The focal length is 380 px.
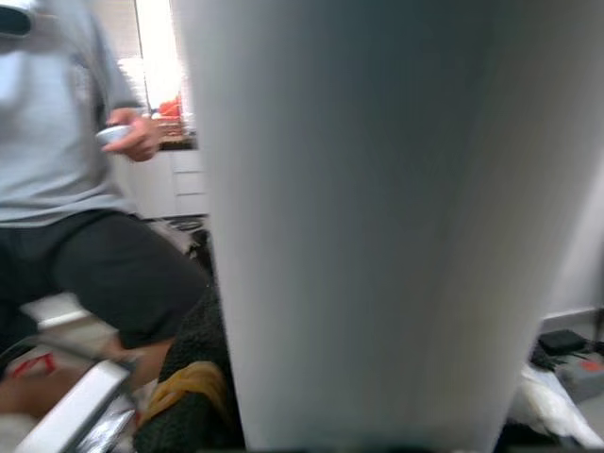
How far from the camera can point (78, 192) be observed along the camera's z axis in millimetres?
840

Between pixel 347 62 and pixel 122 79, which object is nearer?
pixel 347 62

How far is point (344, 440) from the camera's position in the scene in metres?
0.070

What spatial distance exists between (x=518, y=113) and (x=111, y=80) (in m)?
1.024

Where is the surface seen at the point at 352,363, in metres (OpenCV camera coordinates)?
(0.007, 0.023, 0.059)

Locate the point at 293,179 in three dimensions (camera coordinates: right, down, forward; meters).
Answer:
(-0.002, -0.006, 0.052)

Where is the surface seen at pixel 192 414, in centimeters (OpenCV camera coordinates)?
(-2.0, 3.4, 6.6)

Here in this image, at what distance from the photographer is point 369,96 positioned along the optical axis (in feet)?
0.152

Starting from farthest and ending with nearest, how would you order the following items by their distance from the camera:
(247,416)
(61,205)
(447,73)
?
(61,205)
(247,416)
(447,73)

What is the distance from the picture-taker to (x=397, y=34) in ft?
0.147

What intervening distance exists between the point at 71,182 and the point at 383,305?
37.00 inches

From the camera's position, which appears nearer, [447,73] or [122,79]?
[447,73]

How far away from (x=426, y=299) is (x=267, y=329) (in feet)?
0.082

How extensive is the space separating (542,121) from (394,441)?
2.30 inches

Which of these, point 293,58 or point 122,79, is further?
point 122,79

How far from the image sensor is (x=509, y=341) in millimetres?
60

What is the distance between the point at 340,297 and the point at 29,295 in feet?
3.256

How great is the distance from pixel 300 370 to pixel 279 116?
0.129ft

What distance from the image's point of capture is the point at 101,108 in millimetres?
892

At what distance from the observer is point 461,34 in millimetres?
45

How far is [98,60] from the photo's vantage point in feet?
2.843

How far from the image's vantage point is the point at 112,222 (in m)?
0.846

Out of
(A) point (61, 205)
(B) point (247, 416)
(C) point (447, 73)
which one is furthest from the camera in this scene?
(A) point (61, 205)
